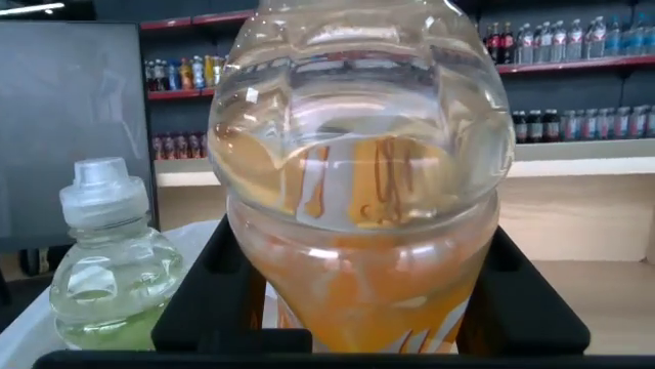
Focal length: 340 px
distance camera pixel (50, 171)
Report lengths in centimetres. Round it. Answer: Around 44 cm.
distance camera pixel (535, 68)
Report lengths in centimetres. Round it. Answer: Around 176 cm.
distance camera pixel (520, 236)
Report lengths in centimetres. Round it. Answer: Around 50 cm.
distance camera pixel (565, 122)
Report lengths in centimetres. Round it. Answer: Around 179 cm.
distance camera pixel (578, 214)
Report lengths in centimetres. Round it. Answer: Around 48 cm.
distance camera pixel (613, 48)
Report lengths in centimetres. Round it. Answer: Around 171 cm.
